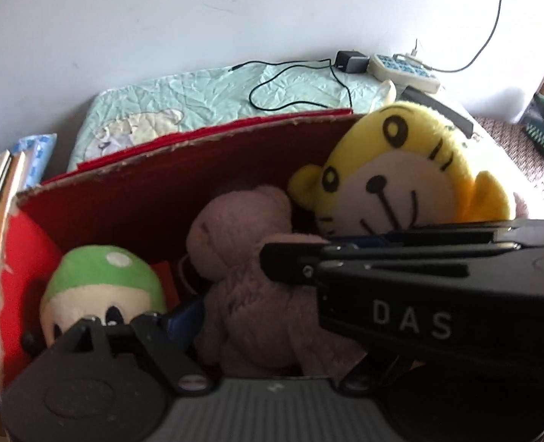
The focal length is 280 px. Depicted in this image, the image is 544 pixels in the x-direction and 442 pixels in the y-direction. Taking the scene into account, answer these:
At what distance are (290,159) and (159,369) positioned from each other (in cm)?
15.9

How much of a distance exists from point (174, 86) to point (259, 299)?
45.2cm

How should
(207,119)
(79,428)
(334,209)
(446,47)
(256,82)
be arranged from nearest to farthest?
(79,428) → (334,209) → (207,119) → (256,82) → (446,47)

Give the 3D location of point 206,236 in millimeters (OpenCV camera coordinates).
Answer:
(-34, 8, 143)

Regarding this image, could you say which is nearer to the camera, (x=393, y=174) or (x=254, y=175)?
(x=393, y=174)

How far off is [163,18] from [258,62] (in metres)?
0.204

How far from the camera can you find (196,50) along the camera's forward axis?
0.452 meters

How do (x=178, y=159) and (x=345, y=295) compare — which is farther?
(x=178, y=159)

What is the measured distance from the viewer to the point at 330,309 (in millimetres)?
70

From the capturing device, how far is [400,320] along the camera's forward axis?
0.051 metres

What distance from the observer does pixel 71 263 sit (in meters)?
0.116

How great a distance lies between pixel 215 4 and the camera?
38.9 cm

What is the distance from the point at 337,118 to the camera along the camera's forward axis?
0.588 ft

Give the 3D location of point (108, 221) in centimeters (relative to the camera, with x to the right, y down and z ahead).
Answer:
(-11.1, -0.1, 17.0)

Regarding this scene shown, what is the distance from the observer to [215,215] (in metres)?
0.140

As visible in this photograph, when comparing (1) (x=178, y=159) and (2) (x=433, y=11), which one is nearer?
(1) (x=178, y=159)

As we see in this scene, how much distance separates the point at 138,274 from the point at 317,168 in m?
0.137

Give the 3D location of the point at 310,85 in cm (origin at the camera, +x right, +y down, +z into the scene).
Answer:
(6.8, -24.5, 46.7)

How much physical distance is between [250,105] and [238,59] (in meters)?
0.170

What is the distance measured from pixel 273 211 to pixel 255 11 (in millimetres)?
475

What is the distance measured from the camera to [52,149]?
1.269ft

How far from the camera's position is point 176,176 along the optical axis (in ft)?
0.552

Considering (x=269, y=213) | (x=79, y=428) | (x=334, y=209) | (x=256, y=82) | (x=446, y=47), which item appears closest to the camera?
(x=79, y=428)
